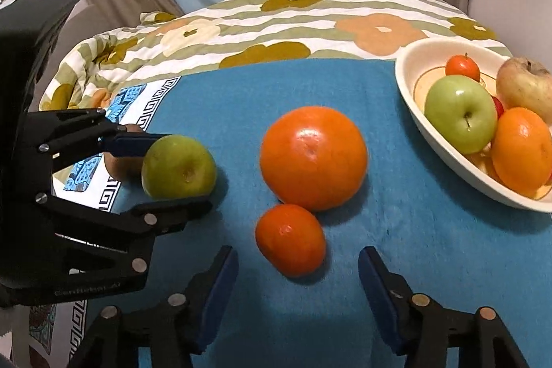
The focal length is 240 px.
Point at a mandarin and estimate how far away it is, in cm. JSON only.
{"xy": [312, 161], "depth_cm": 11.8}
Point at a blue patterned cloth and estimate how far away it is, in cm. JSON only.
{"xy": [299, 361], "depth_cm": 11.1}
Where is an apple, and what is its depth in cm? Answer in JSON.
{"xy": [458, 107], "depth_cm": 11.7}
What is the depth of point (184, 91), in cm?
25.0
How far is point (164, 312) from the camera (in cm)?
6.4
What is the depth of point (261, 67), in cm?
25.1
